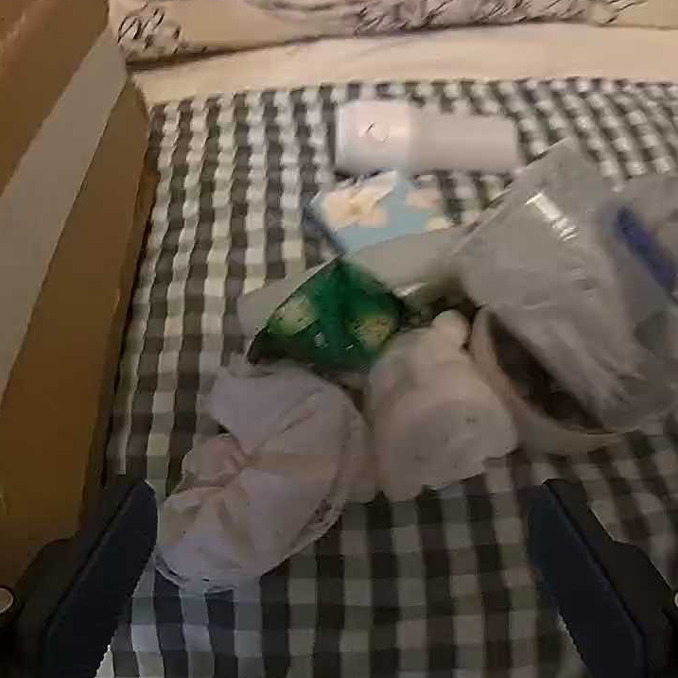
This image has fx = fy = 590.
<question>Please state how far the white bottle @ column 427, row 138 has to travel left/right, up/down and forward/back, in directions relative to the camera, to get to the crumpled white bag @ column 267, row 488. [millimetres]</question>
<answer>left by 70, down by 152 and back by 105</answer>
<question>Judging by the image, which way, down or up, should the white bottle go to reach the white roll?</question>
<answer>down</answer>
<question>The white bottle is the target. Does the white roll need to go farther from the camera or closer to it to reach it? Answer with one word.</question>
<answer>farther</answer>
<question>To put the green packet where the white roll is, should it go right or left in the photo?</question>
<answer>right</answer>
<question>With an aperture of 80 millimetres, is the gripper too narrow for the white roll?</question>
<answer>no</answer>
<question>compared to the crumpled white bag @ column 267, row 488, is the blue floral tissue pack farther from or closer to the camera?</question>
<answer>farther</answer>
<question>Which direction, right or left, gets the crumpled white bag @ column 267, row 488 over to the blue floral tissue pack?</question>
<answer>right</answer>
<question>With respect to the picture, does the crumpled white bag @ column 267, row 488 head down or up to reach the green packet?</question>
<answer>up</answer>
